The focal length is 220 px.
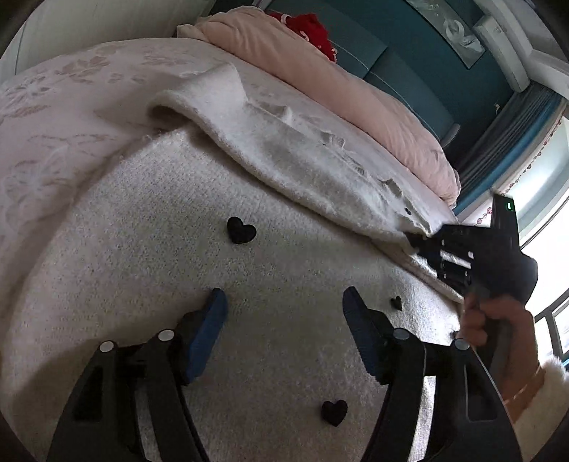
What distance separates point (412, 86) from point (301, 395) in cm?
199.2

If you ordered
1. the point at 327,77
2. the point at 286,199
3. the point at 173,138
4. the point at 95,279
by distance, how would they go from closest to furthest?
the point at 95,279 < the point at 173,138 < the point at 286,199 < the point at 327,77

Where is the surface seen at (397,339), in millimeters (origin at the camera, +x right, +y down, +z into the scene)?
(42, 40, 68)

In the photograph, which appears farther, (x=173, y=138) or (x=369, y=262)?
(x=369, y=262)

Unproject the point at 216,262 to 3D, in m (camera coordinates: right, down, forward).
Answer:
(-0.037, 0.017, 0.115)

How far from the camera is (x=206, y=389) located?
72mm

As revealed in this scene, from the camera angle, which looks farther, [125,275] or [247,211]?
[247,211]

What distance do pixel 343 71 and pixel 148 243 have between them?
0.913 metres

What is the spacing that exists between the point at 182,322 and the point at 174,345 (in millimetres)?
13

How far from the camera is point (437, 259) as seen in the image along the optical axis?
22.4 cm

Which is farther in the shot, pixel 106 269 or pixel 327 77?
pixel 327 77

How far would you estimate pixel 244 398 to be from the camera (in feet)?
0.255

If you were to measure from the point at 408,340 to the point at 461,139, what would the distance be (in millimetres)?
2400

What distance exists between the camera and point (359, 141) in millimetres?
609

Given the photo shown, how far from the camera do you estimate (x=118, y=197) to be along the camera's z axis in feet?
0.313

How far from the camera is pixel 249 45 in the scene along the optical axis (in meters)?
0.562

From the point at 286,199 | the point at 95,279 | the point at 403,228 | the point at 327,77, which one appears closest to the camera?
the point at 95,279

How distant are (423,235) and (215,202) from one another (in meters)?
0.225

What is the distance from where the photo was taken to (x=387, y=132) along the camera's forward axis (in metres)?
0.824

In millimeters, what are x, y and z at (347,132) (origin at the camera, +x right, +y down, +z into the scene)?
(182, -284, 584)

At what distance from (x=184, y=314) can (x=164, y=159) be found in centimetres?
10.6

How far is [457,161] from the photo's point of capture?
165.8cm

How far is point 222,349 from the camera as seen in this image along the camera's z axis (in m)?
0.088
